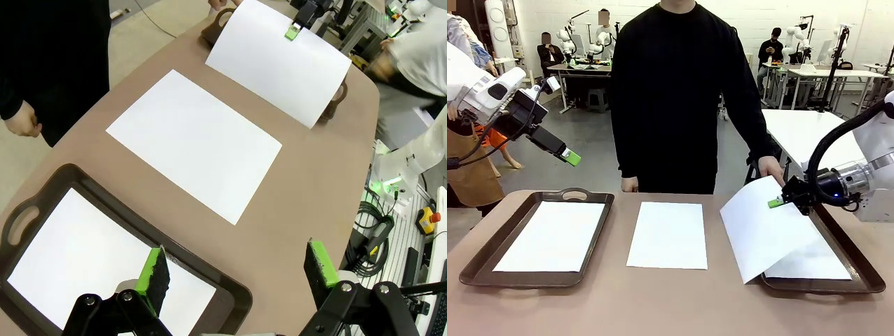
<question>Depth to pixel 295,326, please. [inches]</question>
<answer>15.6</answer>
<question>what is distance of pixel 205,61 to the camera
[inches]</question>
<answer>22.6</answer>
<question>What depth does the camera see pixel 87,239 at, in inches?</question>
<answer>14.1</answer>
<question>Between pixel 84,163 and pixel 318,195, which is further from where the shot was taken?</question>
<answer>pixel 318,195</answer>
